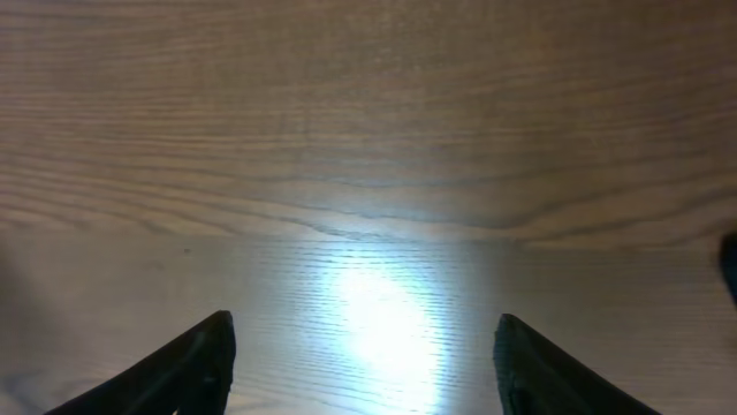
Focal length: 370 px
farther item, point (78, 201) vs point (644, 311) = Point (78, 201).
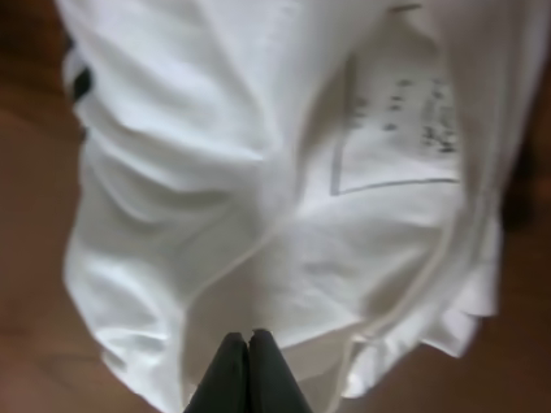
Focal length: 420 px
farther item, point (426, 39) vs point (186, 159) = Point (186, 159).
